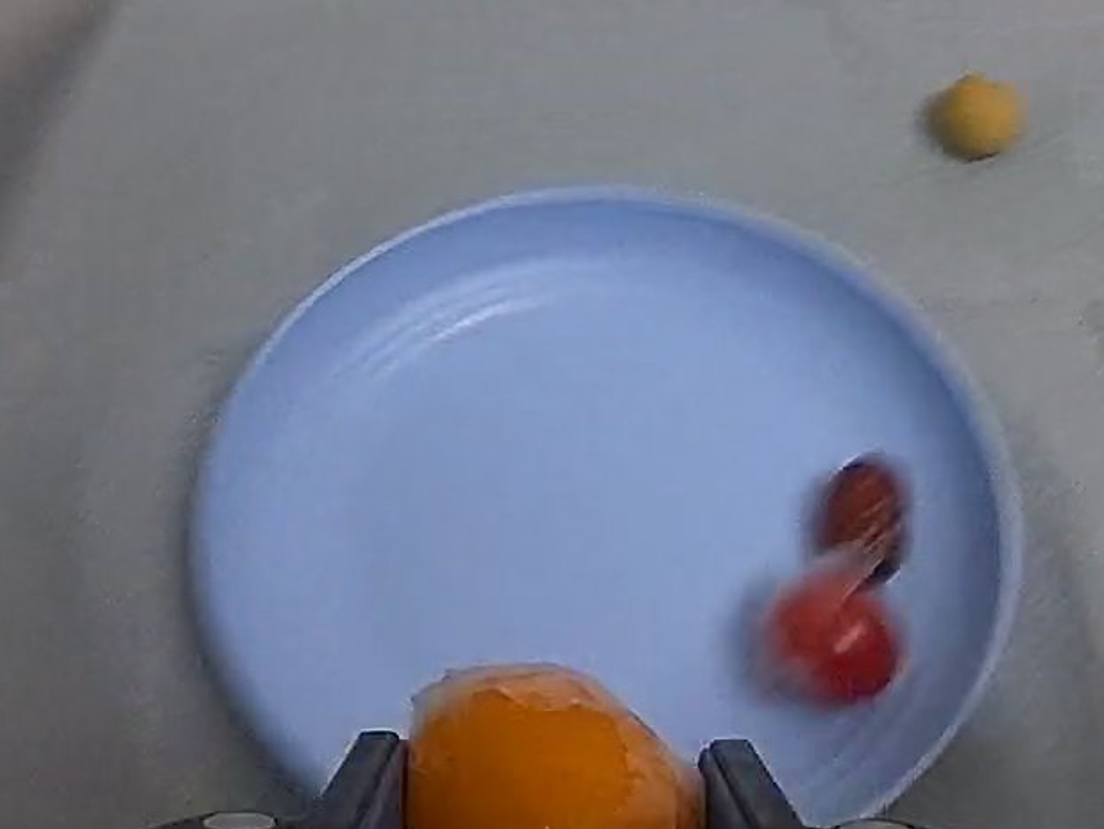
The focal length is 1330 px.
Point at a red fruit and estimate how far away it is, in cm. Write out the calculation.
Location: (832, 643)
Opposite edges: (800, 577), (856, 703)
Size in pixels = √((856 − 800)² + (703 − 577)²) = 138 px
Physical size ≈ 3.2 cm
Depth = focal length × physical size ÷ size in pixels = 1330 × 3.2 ÷ 138 = 30.8 cm
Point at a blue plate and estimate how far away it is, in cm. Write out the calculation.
Location: (564, 425)
Opposite edges: (201, 474), (1018, 526)
Size in pixels = √((1018 − 201)² + (526 − 474)²) = 819 px
Physical size ≈ 20.3 cm
Depth = focal length × physical size ÷ size in pixels = 1330 × 20.3 ÷ 819 = 33.0 cm
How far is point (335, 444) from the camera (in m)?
0.34
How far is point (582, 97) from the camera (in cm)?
43.9
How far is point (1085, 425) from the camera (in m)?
0.36
